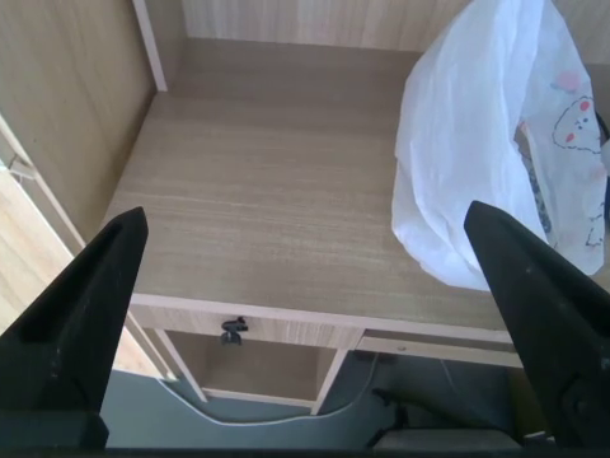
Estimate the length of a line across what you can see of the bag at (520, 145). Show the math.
Real size ~ 22.6 cm
Endpoints: (397, 145), (599, 145)
Size in pixels = 599 - 397 = 202 px
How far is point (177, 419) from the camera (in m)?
1.02
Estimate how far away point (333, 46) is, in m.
0.66
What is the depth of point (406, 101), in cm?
48.4
